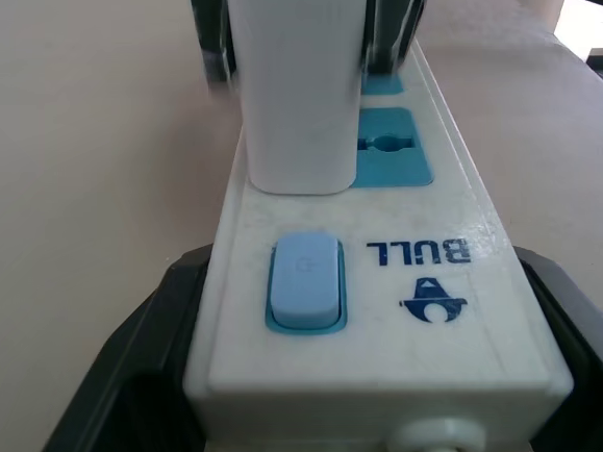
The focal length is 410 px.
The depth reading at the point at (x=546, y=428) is 6.3cm.
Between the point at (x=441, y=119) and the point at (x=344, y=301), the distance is 6.6cm.
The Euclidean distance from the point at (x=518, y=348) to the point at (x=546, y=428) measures 1.5cm.
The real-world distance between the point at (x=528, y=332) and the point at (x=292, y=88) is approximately 5.6cm.
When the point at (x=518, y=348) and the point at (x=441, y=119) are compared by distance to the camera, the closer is the point at (x=518, y=348).
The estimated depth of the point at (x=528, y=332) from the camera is 6.2cm.
